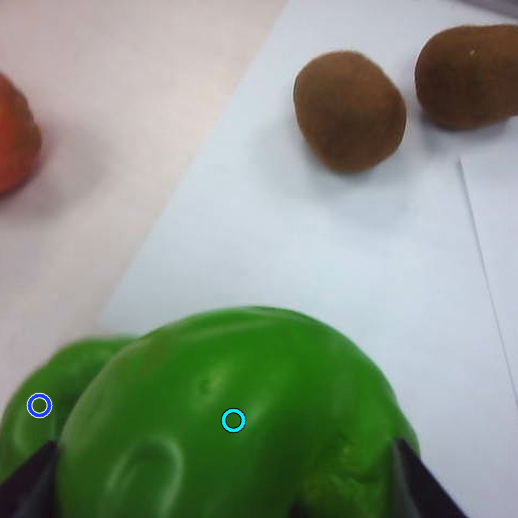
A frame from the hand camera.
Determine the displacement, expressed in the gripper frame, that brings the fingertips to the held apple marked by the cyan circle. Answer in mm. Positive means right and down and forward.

(+3, -17, -7)

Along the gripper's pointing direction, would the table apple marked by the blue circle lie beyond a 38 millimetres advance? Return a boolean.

True

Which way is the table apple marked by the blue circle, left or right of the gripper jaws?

left

